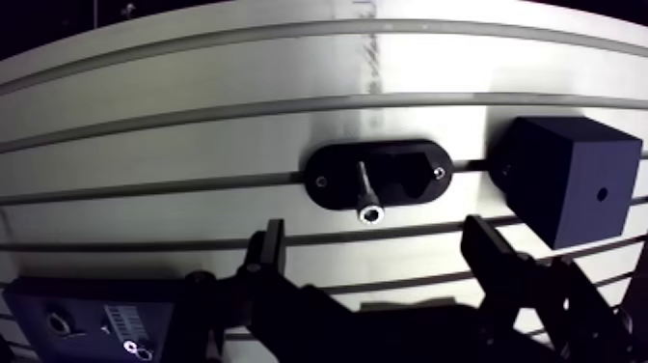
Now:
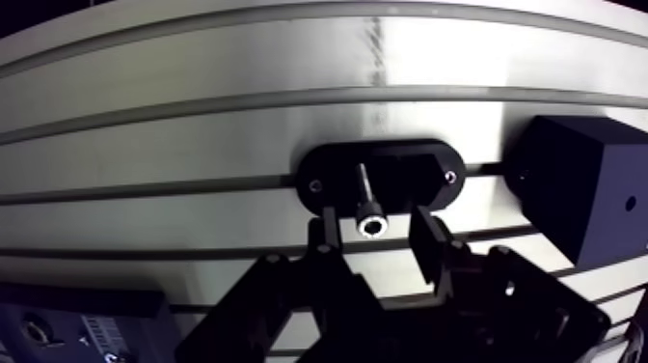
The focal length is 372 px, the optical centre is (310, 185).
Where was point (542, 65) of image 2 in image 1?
[522, 71]
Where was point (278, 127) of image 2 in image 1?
[287, 131]
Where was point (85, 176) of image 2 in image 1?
[111, 175]
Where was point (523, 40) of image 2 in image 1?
[504, 50]
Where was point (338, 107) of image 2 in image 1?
[340, 113]
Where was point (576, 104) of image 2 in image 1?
[555, 106]
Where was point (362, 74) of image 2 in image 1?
[360, 84]
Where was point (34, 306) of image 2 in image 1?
[59, 297]
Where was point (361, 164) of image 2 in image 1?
[360, 162]
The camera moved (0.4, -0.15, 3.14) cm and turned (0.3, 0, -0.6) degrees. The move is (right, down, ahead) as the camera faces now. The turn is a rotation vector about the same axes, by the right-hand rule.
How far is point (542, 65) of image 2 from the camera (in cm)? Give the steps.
Match in image 1: (522, 71)
Lens distortion: too large to triangulate
Depth ≈ 19.7 cm
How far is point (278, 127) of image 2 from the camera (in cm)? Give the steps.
Match in image 1: (287, 131)
Lens distortion: small
Corrected for the turn = (287, 131) rotated by (-0.3, 0, 0.6) degrees = (288, 133)
Parallax in x = 288 - 278 = 10 px
Pixels from centre = 288 - 310 = -22 px
Depth = (focal length · move right - pixels from centre · move ahead) / parallax = (372 · 0.4 - (-22) · 3.14) / 10 = (148.8 - (-69.08)) / 10 = 217.88 / 10 = 21.8 cm
